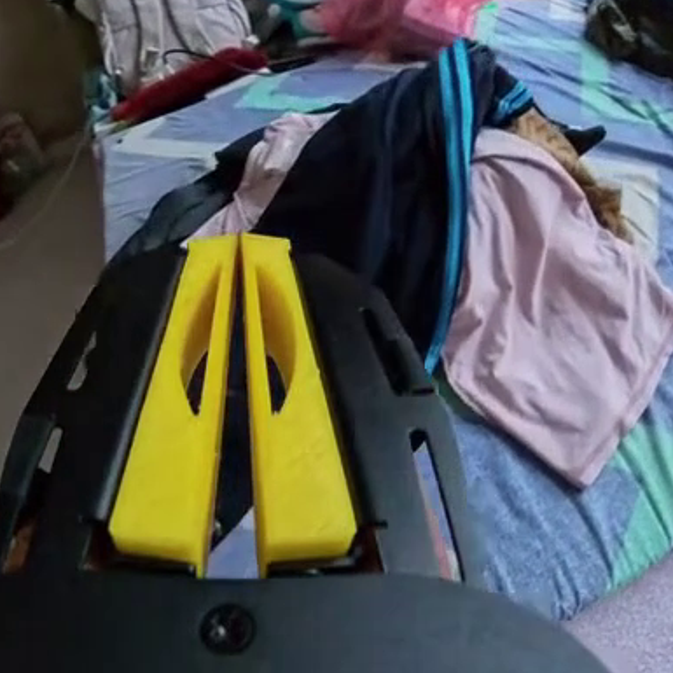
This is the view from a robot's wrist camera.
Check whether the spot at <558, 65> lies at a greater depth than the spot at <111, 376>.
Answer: Yes
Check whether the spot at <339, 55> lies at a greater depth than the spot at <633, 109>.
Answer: Yes
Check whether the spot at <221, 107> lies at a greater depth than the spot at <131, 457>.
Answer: Yes
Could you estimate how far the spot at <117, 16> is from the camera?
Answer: 84.2 cm
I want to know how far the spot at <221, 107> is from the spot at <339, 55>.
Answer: 26.3 cm
